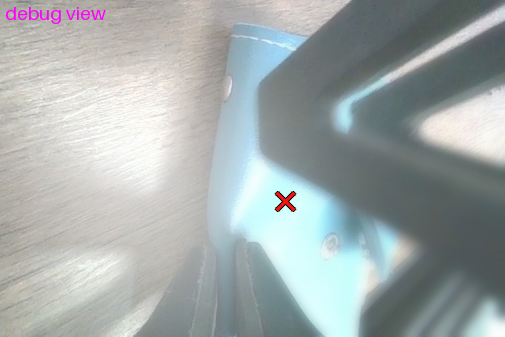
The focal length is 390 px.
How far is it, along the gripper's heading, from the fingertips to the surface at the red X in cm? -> 1.0
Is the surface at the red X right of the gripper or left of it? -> right
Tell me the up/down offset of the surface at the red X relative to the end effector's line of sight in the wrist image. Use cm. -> up 1.2
